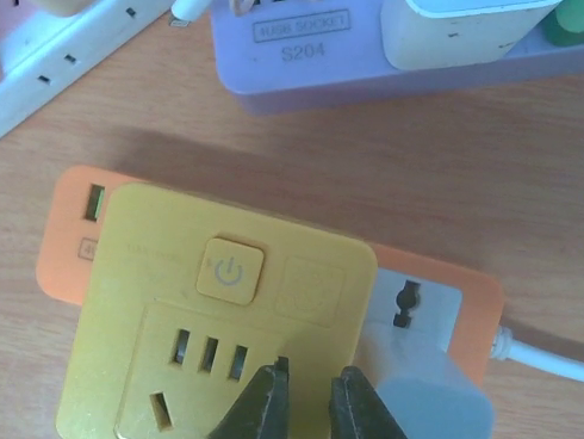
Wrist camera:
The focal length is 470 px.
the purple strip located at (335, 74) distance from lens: 15.6 cm
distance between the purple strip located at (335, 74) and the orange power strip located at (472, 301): 8.8 cm
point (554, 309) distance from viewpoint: 17.8 cm
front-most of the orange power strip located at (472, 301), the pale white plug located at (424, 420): The pale white plug
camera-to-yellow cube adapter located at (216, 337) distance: 9.7 cm
